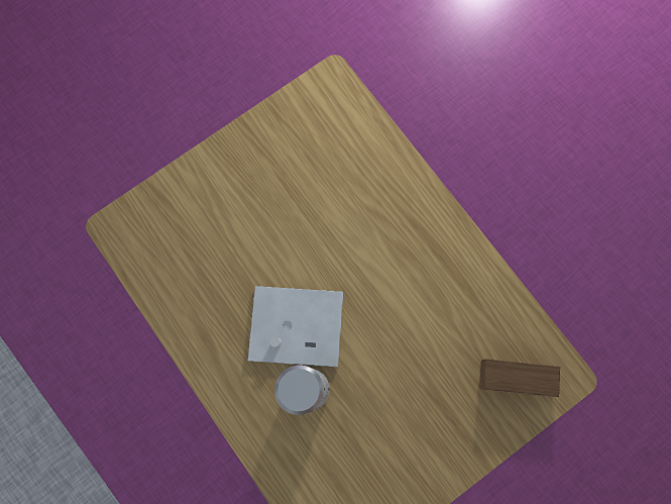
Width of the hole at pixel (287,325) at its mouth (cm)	1.3 cm
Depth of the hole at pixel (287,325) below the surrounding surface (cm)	0.3 cm
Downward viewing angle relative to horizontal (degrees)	77°
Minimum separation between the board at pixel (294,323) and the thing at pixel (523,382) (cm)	18.4 cm
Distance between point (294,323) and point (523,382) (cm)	29.8 cm
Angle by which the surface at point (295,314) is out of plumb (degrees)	90°
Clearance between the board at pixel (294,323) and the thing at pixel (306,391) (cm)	0.5 cm
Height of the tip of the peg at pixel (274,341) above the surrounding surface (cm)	1.5 cm
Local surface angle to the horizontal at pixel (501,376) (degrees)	0°
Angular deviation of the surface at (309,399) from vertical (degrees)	89°
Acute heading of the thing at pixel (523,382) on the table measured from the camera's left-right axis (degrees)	6°
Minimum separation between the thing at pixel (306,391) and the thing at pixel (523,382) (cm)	19.2 cm
